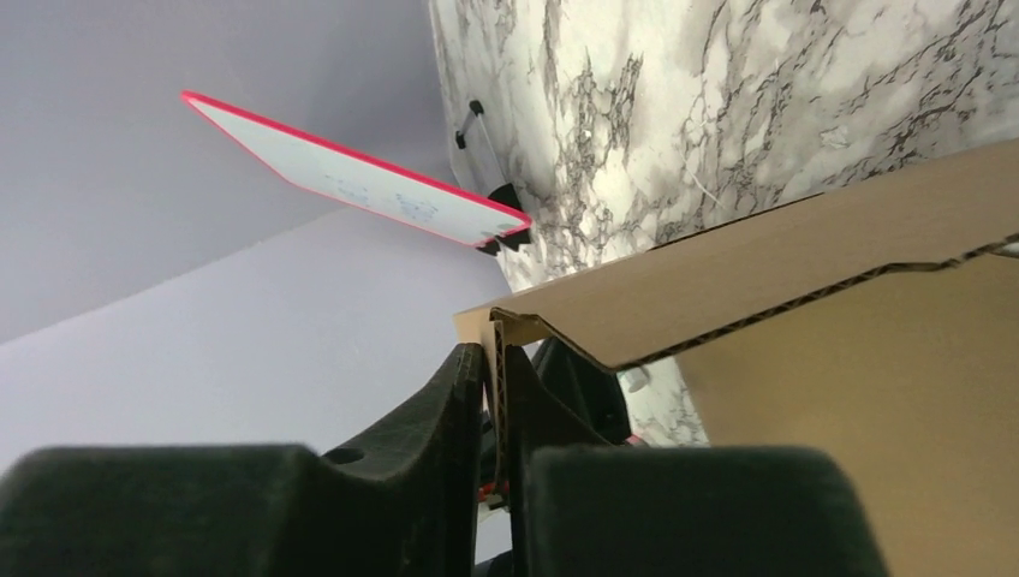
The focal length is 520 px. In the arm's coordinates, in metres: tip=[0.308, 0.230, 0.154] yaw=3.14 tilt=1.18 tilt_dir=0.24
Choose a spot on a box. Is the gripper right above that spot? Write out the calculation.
Box: at (791, 335)
Where the gripper would land: (875, 203)
Gap right in the image ~ 0.015 m, ignoring height (the point only appears left of the landing spot because of the viewpoint)
Gap up in the image ~ -0.079 m
Image right, in the arm's axes = (cos(yaw), sin(yaw)) = (cos(3.14), sin(3.14)) = (-1.000, 0.002)
Image up, in the arm's axes = (-sin(yaw), cos(yaw)) = (-0.002, -1.000)
Move = gap right * image right + gap up * image up = 0.015 * (-1.000, 0.002) + (-0.079) * (-0.002, -1.000) = (-0.015, 0.079) m
New position = tip + move = (0.308, 0.230) + (-0.015, 0.079) = (0.293, 0.309) m
Distance to move = sqrt((-0.015)**2 + 0.079**2) = 0.080 m
Lined up (within 0.02 m)? 0.080 >= 0.02, so no
